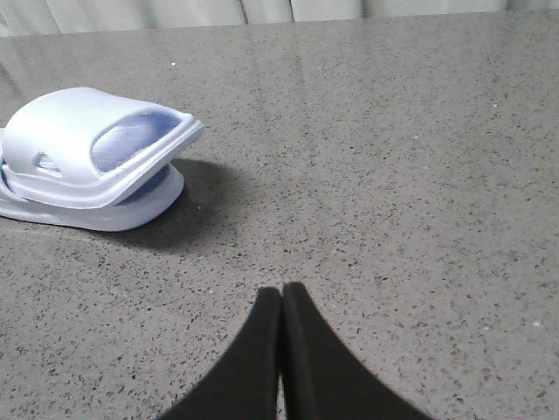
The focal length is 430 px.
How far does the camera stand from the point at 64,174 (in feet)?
0.893

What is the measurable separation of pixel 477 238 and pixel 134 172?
21.3cm

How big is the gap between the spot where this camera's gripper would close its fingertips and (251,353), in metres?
0.038

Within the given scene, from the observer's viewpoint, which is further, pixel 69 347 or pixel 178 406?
pixel 69 347

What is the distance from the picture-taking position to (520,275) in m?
0.239

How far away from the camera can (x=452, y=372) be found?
0.681ft

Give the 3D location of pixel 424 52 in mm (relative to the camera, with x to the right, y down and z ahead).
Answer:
(150, -158, 458)

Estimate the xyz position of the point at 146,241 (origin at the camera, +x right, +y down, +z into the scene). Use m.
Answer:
(-0.102, 0.030, 0.320)

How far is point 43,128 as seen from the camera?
27.8 centimetres

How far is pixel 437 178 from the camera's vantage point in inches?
12.18

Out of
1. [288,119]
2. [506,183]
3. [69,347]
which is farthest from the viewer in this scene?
[288,119]

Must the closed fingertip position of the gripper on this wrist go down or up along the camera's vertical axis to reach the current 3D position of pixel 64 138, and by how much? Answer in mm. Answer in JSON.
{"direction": "up", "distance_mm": 71}

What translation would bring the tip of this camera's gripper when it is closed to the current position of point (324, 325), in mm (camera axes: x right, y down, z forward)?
(8, -6, -27)

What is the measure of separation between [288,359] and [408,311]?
164 millimetres

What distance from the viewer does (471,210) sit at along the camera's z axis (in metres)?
0.281

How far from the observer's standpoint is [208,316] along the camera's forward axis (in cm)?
25.9

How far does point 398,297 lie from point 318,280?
4.8cm

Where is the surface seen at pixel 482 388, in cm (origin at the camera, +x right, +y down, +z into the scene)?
(9.2, 8.7, 20.0)

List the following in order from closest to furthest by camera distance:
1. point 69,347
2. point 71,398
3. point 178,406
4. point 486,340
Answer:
point 178,406 → point 486,340 → point 71,398 → point 69,347

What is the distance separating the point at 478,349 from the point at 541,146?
17.6 cm

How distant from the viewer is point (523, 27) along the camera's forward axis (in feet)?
1.494

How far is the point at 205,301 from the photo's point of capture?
26.8 cm

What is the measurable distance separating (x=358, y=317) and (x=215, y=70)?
0.388 meters

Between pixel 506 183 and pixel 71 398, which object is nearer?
pixel 71 398

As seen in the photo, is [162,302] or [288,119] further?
[288,119]

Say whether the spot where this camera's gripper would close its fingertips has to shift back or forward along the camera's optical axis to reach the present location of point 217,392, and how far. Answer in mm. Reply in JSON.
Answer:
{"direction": "back", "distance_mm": 49}

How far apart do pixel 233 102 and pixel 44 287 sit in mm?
253
